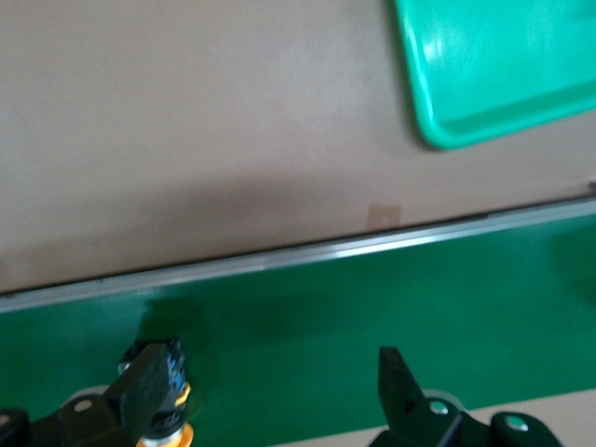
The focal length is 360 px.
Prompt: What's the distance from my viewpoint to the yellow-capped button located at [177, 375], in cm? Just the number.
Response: 24.8

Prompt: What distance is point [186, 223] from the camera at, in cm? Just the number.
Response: 30.8

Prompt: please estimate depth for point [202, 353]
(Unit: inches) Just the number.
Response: 10.3

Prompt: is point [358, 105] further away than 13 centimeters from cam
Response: Yes

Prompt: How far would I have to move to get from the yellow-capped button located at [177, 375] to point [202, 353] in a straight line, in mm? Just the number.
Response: 22

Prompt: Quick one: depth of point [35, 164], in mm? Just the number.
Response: 290

